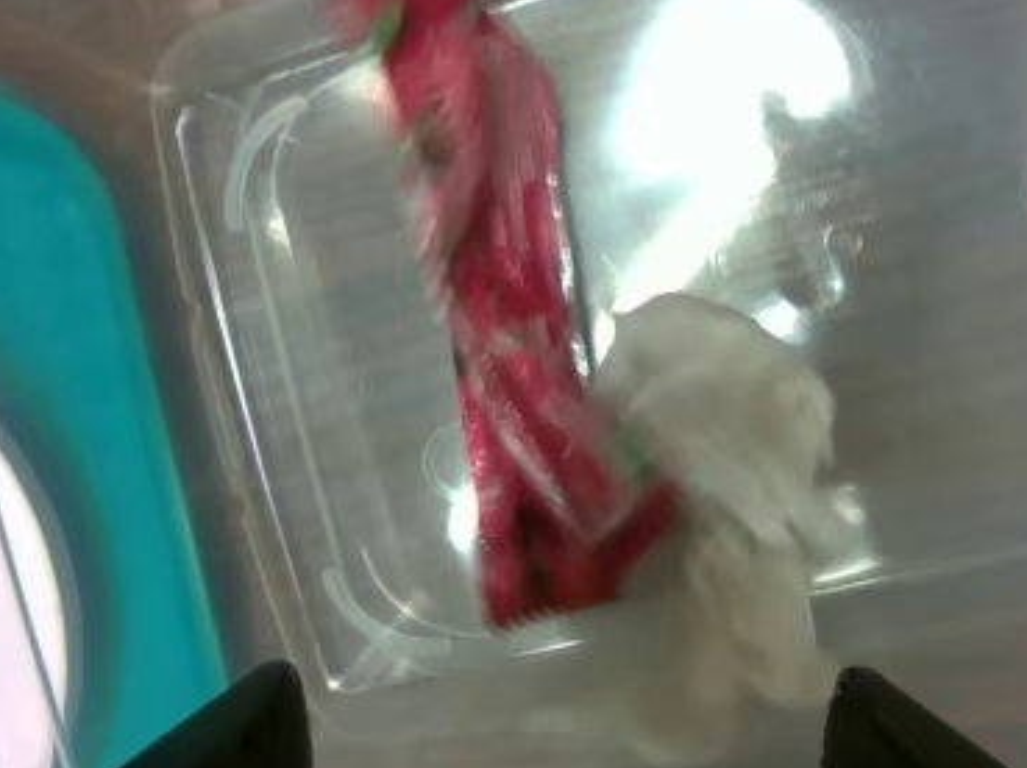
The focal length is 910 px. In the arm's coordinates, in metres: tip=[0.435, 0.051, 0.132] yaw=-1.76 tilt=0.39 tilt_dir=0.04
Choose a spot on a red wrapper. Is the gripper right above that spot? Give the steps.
Red wrapper: pixel (574, 499)
Spot straight below the gripper: (615, 499)
Offset right in the picture ≈ -0.010 m
Offset up in the picture ≈ 0.000 m
Picture right, in the arm's axes = (cos(yaw), sin(yaw)) = (cos(-1.76), sin(-1.76)) = (-0.188, -0.982)
Picture up, in the arm's axes = (-sin(yaw), cos(yaw)) = (0.982, -0.188)
Move = offset right * picture right + offset up * picture up = -0.010 * (-0.188, -0.982) + 0.000 * (0.982, -0.188) = (0.002, 0.010) m
Goal = tip + move = (0.435, 0.051) + (0.002, 0.010) = (0.437, 0.061) m
Distance to move = sqrt(0.002^2 + 0.010^2) = 0.010 m
Lined up (within 0.02 m)? 0.010 < 0.02, so yes
